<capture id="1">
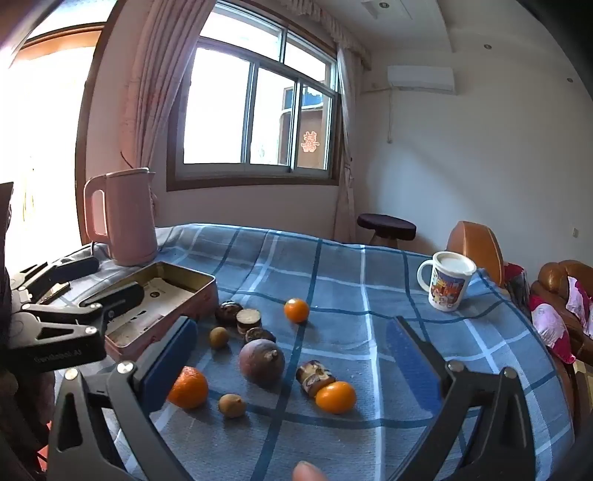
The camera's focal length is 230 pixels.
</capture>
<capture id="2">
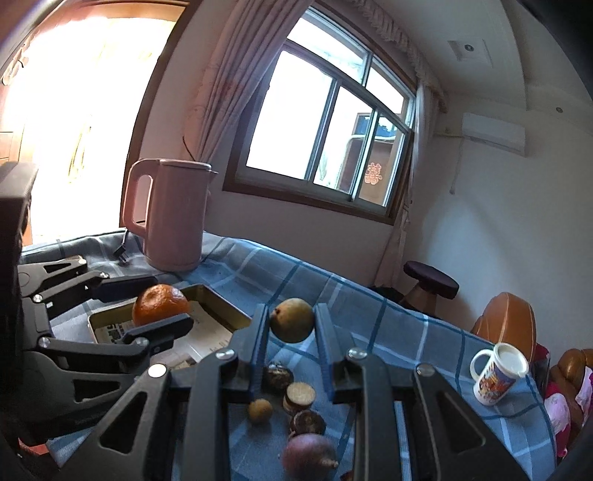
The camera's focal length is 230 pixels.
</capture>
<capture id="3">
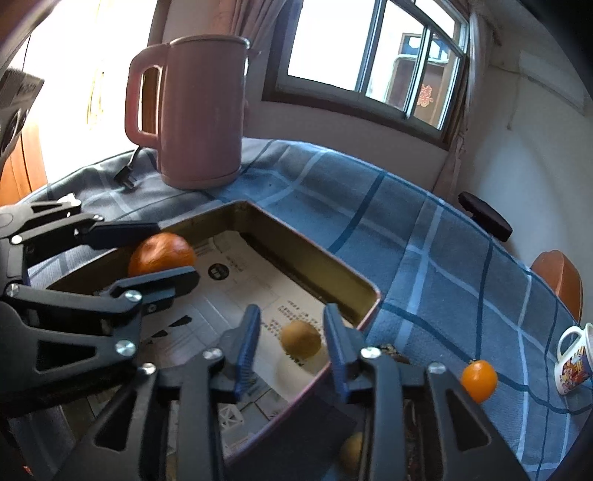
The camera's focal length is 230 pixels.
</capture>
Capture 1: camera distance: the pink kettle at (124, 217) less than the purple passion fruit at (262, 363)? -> nope
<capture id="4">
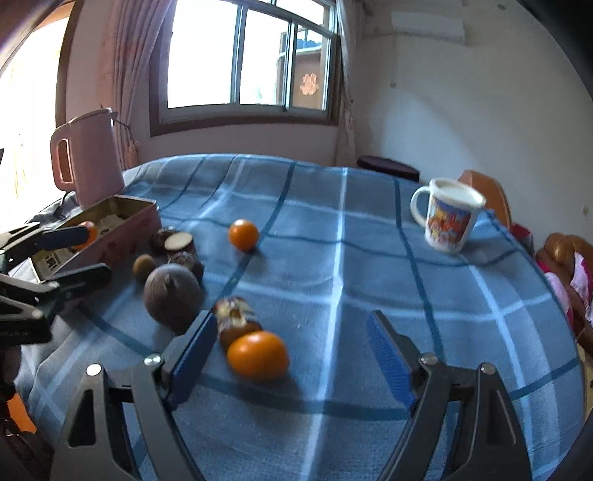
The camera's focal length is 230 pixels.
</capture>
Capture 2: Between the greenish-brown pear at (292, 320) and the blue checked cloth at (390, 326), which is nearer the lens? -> the greenish-brown pear
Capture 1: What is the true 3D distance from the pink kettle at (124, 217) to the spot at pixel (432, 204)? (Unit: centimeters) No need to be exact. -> 258 centimetres
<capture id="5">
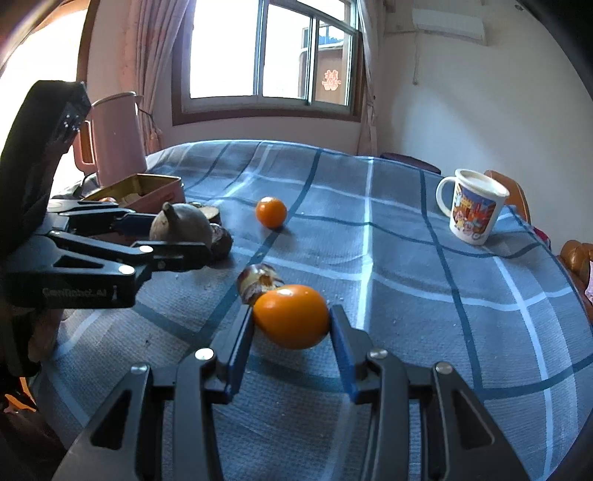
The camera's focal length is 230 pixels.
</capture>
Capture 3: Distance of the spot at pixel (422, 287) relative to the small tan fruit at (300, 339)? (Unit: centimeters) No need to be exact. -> 16 centimetres
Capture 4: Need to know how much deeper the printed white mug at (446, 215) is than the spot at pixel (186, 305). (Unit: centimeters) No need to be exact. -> 11 centimetres
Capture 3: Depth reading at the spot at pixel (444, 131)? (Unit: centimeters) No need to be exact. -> 156 centimetres
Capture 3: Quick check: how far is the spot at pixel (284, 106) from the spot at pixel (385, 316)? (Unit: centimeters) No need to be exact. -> 108 centimetres
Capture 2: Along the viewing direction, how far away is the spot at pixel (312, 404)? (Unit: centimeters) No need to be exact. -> 23 centimetres
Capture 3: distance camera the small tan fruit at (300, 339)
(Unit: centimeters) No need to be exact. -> 13 centimetres
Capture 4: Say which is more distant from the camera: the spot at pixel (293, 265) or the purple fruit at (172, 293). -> the spot at pixel (293, 265)
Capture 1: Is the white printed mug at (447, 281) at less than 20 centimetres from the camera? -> nope
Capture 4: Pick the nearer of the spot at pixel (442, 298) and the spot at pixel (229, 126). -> the spot at pixel (442, 298)
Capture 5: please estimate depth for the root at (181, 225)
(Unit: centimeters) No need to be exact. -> 14 centimetres
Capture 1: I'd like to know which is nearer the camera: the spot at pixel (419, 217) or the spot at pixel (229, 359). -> the spot at pixel (229, 359)
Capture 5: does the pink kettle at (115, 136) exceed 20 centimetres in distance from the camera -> yep
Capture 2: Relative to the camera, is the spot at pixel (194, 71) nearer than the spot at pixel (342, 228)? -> yep
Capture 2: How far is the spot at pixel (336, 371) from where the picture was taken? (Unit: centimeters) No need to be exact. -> 7 centimetres
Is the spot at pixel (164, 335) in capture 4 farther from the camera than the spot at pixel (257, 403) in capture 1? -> nope
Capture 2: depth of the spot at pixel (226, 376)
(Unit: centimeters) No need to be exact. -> 7 centimetres
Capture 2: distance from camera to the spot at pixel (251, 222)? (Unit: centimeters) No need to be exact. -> 136 centimetres
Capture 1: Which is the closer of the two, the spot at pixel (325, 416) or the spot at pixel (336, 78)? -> the spot at pixel (325, 416)
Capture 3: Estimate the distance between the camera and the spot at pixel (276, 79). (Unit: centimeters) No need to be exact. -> 82 centimetres
